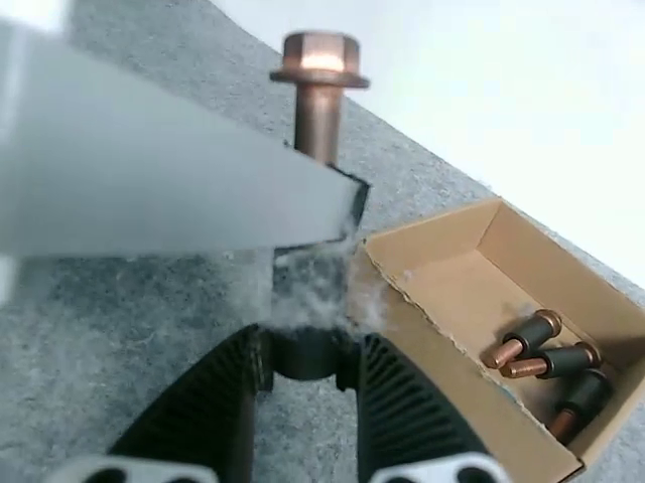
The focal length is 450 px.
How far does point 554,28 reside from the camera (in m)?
0.402

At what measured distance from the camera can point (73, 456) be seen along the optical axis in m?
0.188

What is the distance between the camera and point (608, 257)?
1.382 ft

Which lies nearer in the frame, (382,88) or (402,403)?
(402,403)

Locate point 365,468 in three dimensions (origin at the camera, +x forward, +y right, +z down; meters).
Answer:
(0.082, 0.005, 0.041)

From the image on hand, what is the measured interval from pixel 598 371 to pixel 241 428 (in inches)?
11.07

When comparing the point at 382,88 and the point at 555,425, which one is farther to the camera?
the point at 382,88

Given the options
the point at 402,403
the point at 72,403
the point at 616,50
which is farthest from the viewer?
the point at 616,50

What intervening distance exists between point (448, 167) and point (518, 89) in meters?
0.113

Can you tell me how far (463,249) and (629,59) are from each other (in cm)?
20.6

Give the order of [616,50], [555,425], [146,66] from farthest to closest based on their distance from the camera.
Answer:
1. [146,66]
2. [616,50]
3. [555,425]

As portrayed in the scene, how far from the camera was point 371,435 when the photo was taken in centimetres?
8.8

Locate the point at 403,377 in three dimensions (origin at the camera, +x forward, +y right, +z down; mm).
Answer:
(102, 15, 31)

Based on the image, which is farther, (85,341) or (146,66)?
(146,66)

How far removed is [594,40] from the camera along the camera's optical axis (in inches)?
15.18

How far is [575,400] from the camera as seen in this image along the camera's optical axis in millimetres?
267

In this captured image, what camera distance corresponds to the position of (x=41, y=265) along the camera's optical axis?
10.08 inches

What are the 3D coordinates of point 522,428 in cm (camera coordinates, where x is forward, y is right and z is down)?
(21.2, 8.6, 8.7)

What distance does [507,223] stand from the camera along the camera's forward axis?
0.364 m

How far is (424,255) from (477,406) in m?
0.147

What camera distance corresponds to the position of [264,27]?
0.631 metres

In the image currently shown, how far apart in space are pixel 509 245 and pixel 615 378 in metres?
0.118

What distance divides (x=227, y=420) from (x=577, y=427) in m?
0.240
